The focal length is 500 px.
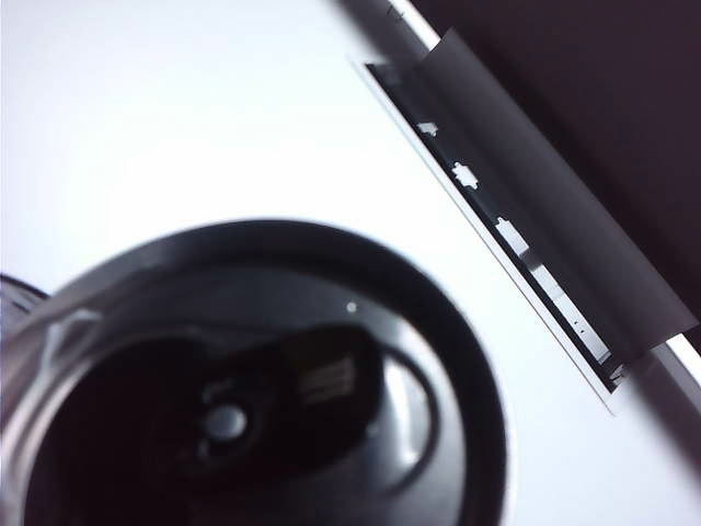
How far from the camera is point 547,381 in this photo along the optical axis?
1.191 ft

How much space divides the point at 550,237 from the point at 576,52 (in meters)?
0.169

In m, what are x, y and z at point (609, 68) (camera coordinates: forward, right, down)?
(0.439, 0.221, -0.169)

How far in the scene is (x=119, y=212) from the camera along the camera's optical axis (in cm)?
26.3

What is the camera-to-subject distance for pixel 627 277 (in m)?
0.444

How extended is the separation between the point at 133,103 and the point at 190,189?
0.229ft

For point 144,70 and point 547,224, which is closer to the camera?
point 144,70

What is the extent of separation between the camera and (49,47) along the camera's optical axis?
302 millimetres

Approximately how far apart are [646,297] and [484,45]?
11.52 inches

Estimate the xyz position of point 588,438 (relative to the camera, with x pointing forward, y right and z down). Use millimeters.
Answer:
(352, 163, 125)

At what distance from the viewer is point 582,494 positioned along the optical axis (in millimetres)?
319

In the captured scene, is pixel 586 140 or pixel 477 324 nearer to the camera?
pixel 477 324

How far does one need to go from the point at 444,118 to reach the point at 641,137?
17.7 cm

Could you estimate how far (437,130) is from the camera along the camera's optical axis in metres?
0.484

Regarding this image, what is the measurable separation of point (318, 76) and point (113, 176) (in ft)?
0.734

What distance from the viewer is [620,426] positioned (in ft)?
1.239

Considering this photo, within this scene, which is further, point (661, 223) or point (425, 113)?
point (425, 113)

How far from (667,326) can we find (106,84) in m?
0.468

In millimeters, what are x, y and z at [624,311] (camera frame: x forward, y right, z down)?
(451, 241, 45)

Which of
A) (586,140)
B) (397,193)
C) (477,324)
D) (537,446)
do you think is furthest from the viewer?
(586,140)

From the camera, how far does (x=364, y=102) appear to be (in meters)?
0.452

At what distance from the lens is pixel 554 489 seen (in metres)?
0.310

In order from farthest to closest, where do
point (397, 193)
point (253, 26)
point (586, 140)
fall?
point (586, 140), point (253, 26), point (397, 193)
